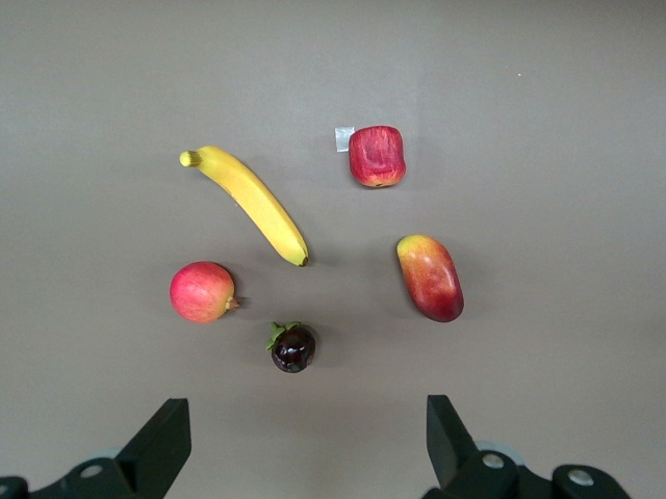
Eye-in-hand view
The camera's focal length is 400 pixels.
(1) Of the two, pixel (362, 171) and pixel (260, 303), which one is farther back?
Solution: Pixel (260, 303) is more distant.
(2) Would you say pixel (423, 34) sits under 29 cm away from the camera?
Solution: Nope.
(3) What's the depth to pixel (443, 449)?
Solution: Estimated at 12.6 cm.
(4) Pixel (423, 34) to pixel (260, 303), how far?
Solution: Just about 40.2 cm.
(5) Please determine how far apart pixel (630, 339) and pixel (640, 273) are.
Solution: Looks like 9.4 cm.
